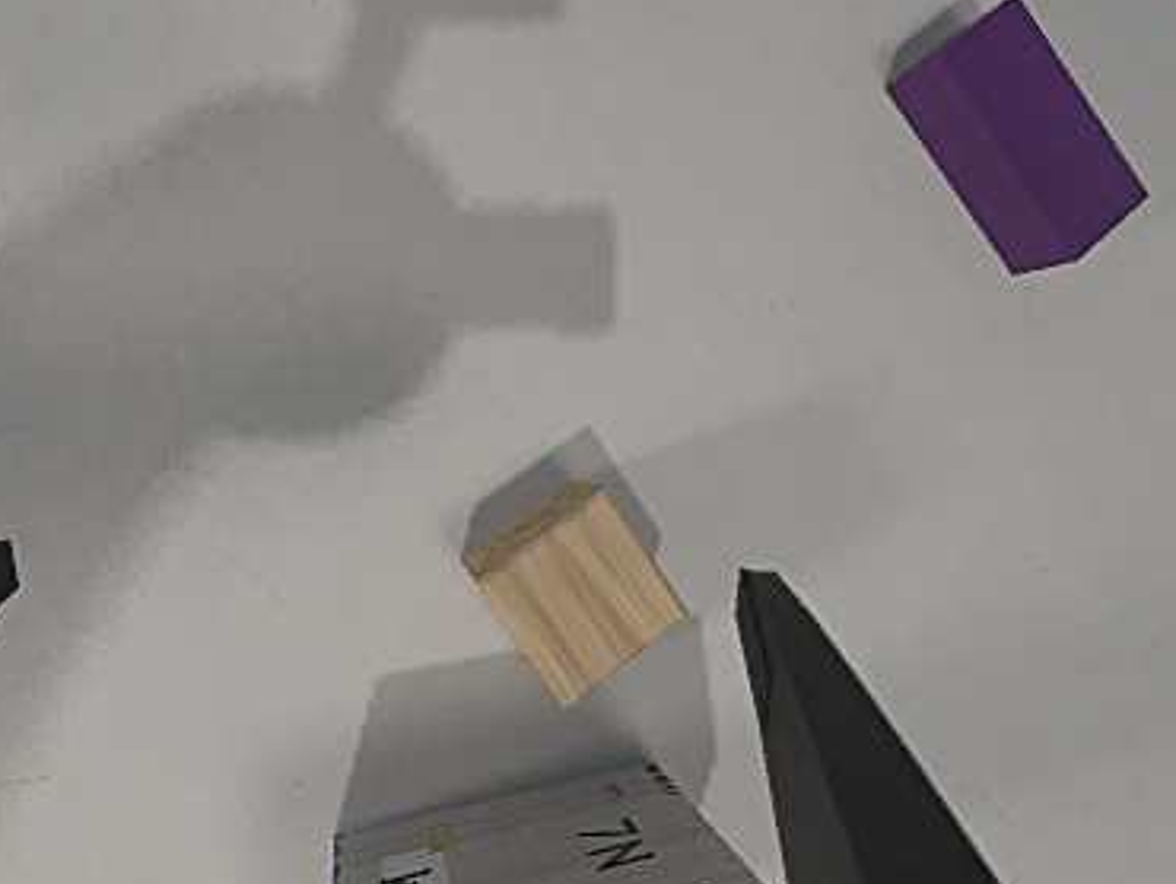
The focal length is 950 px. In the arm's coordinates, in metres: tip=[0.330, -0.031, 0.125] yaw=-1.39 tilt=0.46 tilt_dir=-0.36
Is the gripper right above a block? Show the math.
Block: at (576, 589)
Going straight down, the gripper lands at: (364, 501)
Error right in the picture ≈ 0.047 m
Error up in the picture ≈ -0.017 m
Picture right, in the arm's axes = (cos(yaw), sin(yaw)) = (cos(-1.39), sin(-1.39)) = (0.180, -0.984)
Picture up, in the arm's axes = (-sin(yaw), cos(yaw)) = (0.984, 0.180)
Move = error right × picture right + error up × picture up = 0.047 × (0.180, -0.984) + (-0.017) × (0.984, 0.180) = (-0.008, -0.049) m
New position = tip + move = (0.330, -0.031) + (-0.008, -0.049) = (0.322, -0.080) m
Distance to move = √((-0.008)² + (-0.049)²) = 0.050 m
Lined up (within 0.02 m)? 0.050 ≥ 0.02, so no
